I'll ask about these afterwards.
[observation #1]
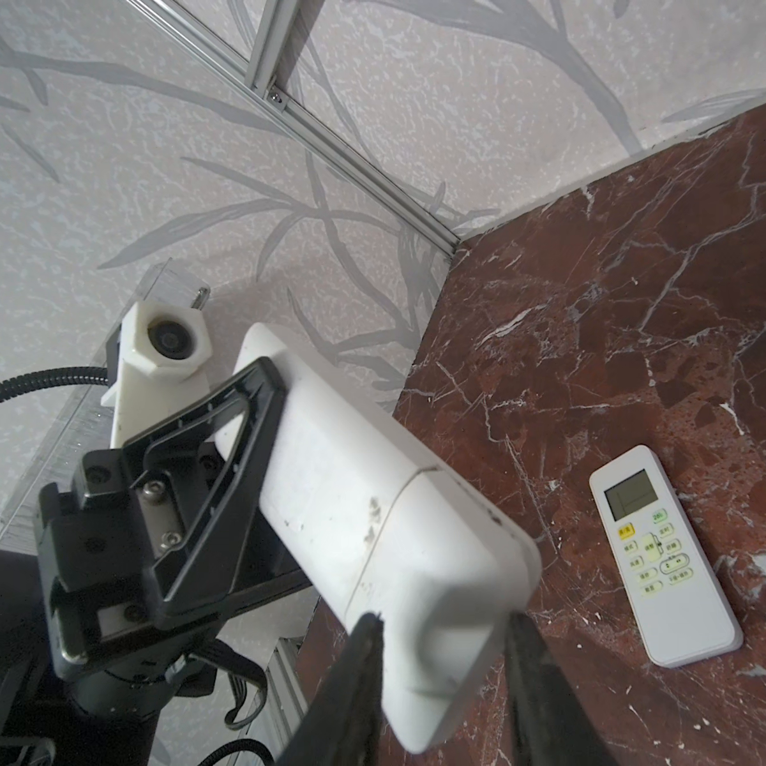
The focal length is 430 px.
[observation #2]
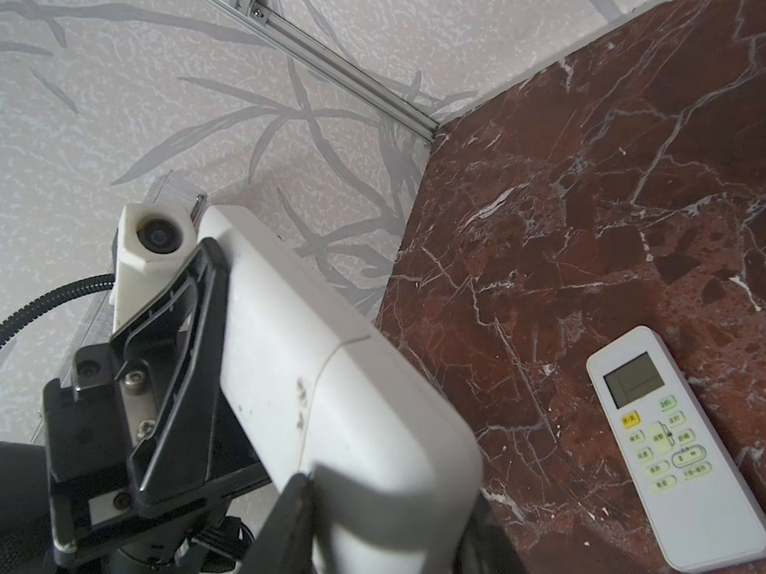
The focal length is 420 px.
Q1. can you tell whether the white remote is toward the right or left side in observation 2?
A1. right

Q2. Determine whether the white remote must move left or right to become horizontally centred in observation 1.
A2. left

